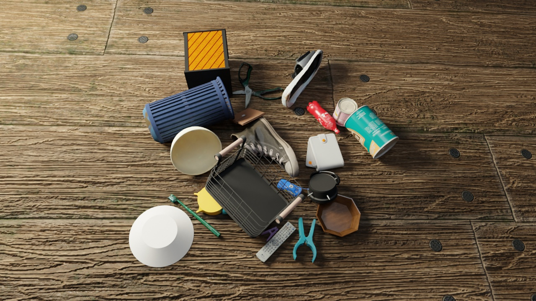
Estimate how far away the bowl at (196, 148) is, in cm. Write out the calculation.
Edges: (170, 149), (222, 149)
True size parallel to the image plane ~ 15.3 cm
Size in the image = 222 - 170 = 52 px
Focal length ~ 380 px
Distance = focal length * true size / size in the image = 380 * 15.3 / 52 = 111.8 cm
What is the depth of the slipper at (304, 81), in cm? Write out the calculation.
Edges: (312, 51), (289, 107)
True size parallel to the image plane ~ 21.1 cm
Size in the image = sqrt((312 - 289)**2 + (107 - 51)**2) = 61 px
Distance = focal length * true size / size in the image = 380 * 21.1 / 61 = 131.4 cm
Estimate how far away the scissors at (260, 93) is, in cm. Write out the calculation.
Edges: (239, 67), (280, 98)
True size parallel to the image plane ~ 18.1 cm
Size in the image = sqrt((280 - 239)**2 + (98 - 67)**2) = 51 px
Distance = focal length * true size / size in the image = 380 * 18.1 / 51 = 134.9 cm
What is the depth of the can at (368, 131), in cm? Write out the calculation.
Edges: (353, 112), (389, 150)
True size parallel to the image plane ~ 16.5 cm
Size in the image = sqrt((389 - 353)**2 + (150 - 112)**2) = 52 px
Distance = focal length * true size / size in the image = 380 * 16.5 / 52 = 120.6 cm
